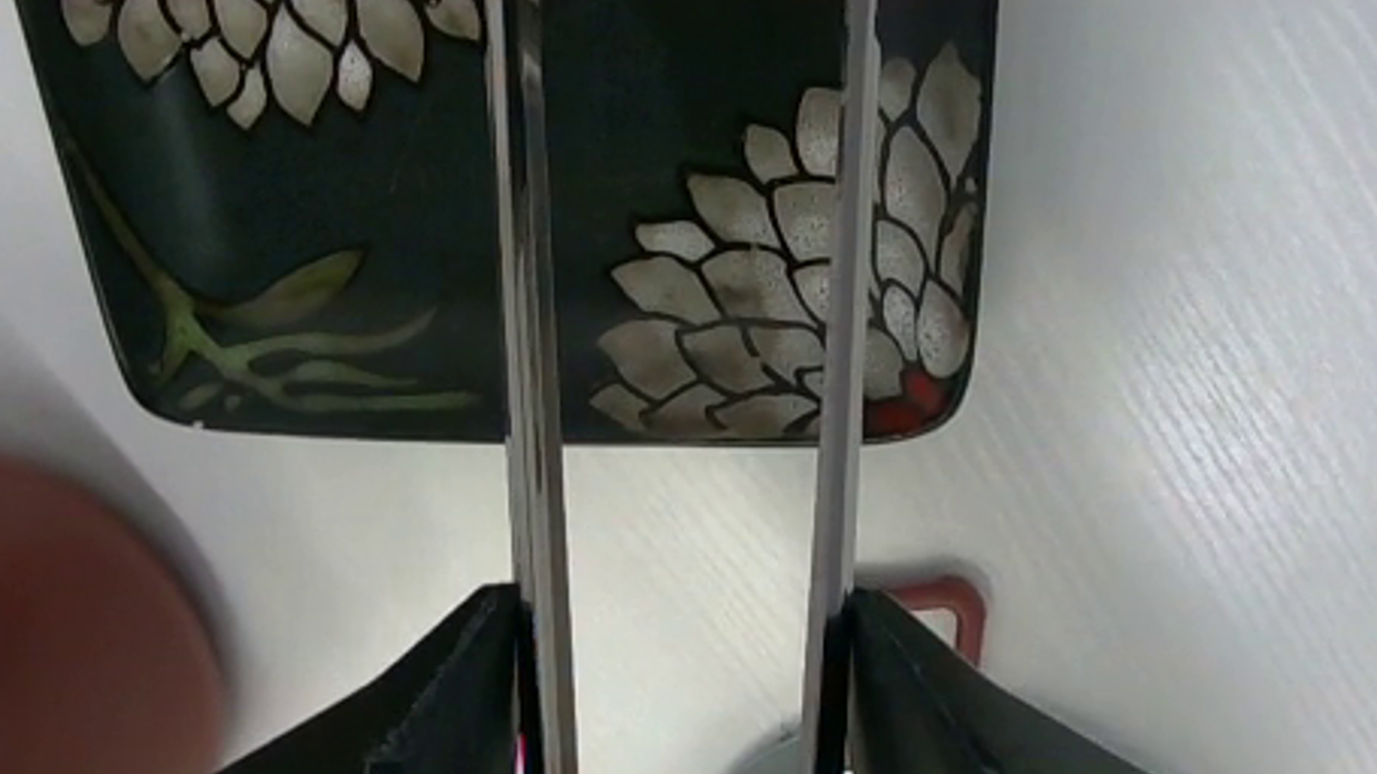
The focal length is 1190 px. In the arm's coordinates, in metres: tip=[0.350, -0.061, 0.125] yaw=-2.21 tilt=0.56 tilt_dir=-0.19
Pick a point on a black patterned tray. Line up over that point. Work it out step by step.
Black patterned tray: at (264, 89)
Spot straight below the gripper: (808, 390)
Error right in the picture ~ -0.119 m
Error up in the picture ~ 0.055 m
Picture right, in the arm's axes = (cos(yaw), sin(yaw)) = (cos(-2.21), sin(-2.21)) = (-0.597, -0.803)
Picture up, in the arm's axes = (-sin(yaw), cos(yaw)) = (0.803, -0.597)
Move = error right * picture right + error up * picture up = -0.119 * (-0.597, -0.803) + 0.055 * (0.803, -0.597) = (0.115, 0.063) m
Goal = tip + move = (0.350, -0.061) + (0.115, 0.063) = (0.465, 0.002) m
Length of the move = sqrt(0.115**2 + 0.063**2) = 0.131 m
Lined up already (within 0.02 m)? 0.131 >= 0.02, so no
